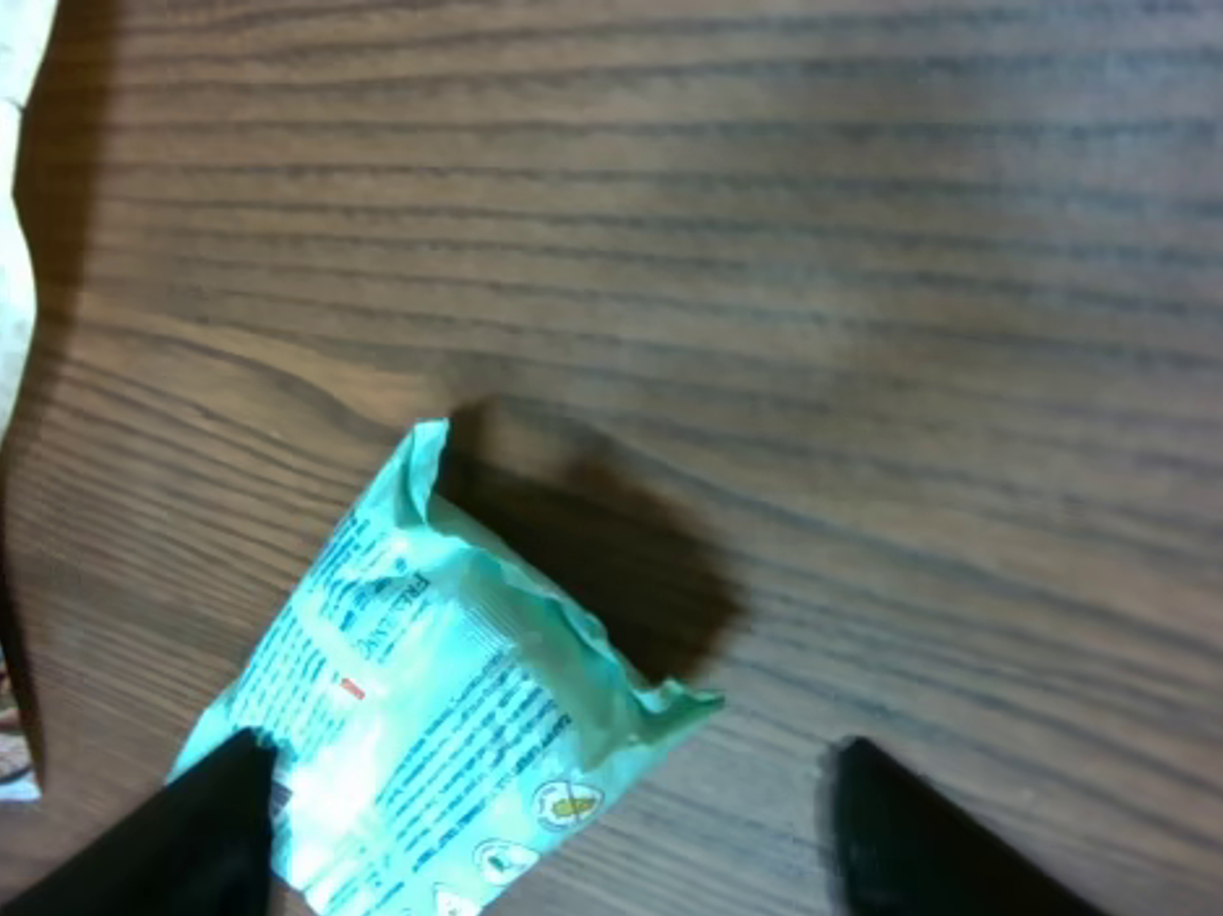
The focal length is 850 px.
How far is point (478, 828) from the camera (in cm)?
15.2
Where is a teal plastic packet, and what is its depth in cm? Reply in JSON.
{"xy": [455, 708], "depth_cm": 14.6}
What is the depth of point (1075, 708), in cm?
14.1
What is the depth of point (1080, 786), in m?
0.14
